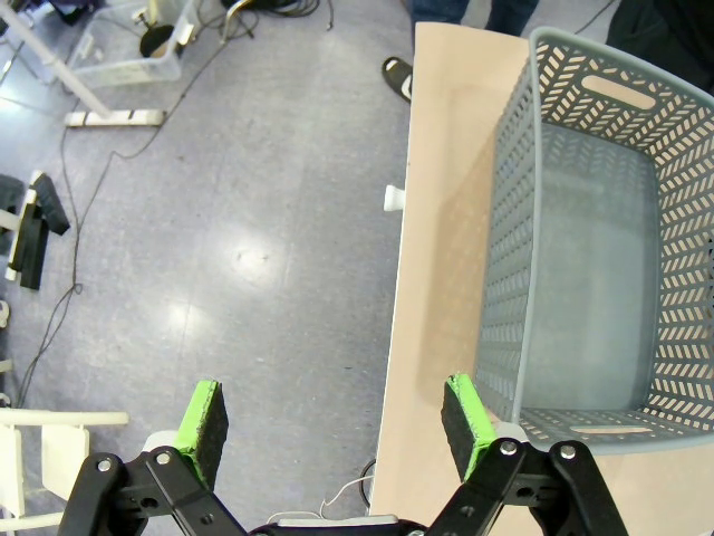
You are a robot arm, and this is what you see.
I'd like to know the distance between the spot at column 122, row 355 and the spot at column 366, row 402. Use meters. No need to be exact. 0.8 m
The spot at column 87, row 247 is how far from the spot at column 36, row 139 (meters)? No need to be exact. 0.7 m
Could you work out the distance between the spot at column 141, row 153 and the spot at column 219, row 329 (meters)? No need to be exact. 0.7 m
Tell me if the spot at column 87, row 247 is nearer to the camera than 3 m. Yes
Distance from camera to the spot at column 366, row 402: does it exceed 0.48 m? Yes
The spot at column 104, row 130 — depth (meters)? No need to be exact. 1.3 m
